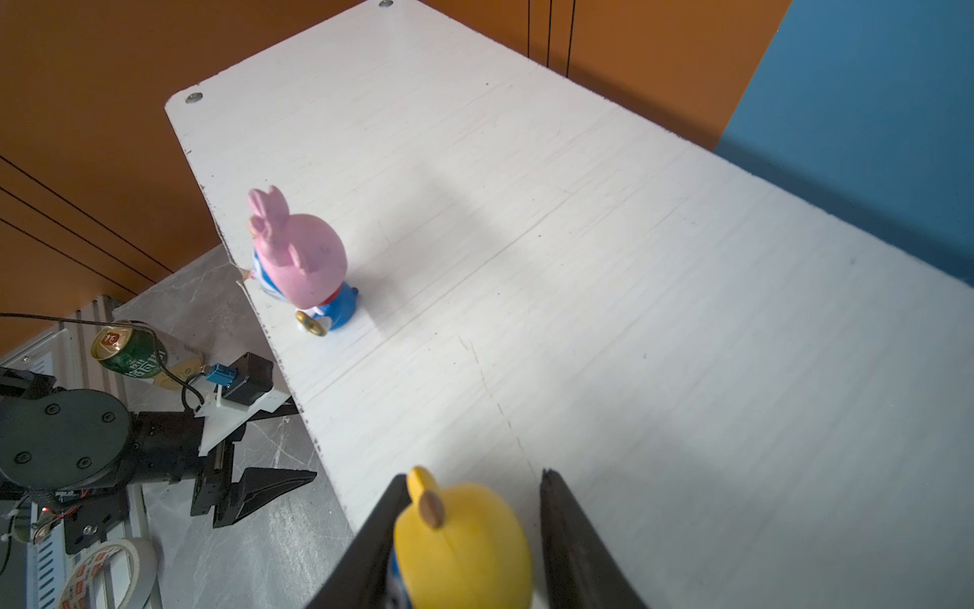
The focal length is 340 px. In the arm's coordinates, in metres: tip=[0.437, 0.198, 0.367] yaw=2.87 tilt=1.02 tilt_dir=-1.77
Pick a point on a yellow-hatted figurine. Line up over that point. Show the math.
Yellow-hatted figurine: at (461, 556)
Where the gripper would land: (478, 492)
Error right in the image ≈ 0.001 m
Error up in the image ≈ -0.012 m
Image right, in the arm's axes = (cos(yaw), sin(yaw)) = (cos(2.87), sin(2.87)) = (-0.963, 0.268)
Image up, in the arm's axes = (-sin(yaw), cos(yaw)) = (-0.268, -0.963)
Move = error right · image right + error up · image up = 0.001 · (-0.963, 0.268) + (-0.012) · (-0.268, -0.963) = (0.002, 0.012) m
New position = tip + move = (0.437, 0.198) + (0.002, 0.012) = (0.439, 0.210) m
Length of the move = √(0.002² + 0.012²) = 0.012 m
Lined up before moving (within 0.02 m)? 0.012 < 0.02, so yes
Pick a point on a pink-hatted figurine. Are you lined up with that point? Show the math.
Pink-hatted figurine: at (299, 269)
Where the gripper would land: (478, 492)
Error right in the image ≈ -0.050 m
Error up in the image ≈ 0.052 m
Image right, in the arm's axes = (cos(yaw), sin(yaw)) = (cos(2.87), sin(2.87)) = (-0.963, 0.268)
Image up, in the arm's axes = (-sin(yaw), cos(yaw)) = (-0.268, -0.963)
Move = error right · image right + error up · image up = -0.050 · (-0.963, 0.268) + 0.052 · (-0.268, -0.963) = (0.034, -0.063) m
New position = tip + move = (0.437, 0.198) + (0.034, -0.063) = (0.471, 0.135) m
Length of the move = √(0.034² + (-0.063)²) = 0.072 m
Lined up (within 0.02 m)? 0.072 ≥ 0.02, so no
